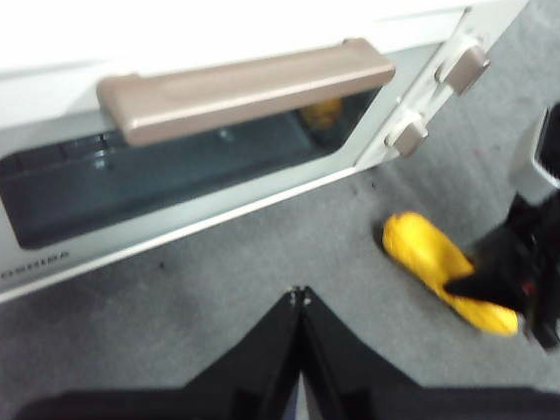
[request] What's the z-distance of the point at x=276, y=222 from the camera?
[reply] Approximately 38.5 centimeters.
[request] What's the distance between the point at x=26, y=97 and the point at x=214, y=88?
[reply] Roughly 6.5 centimeters.
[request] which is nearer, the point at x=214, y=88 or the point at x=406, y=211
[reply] Going with the point at x=214, y=88.
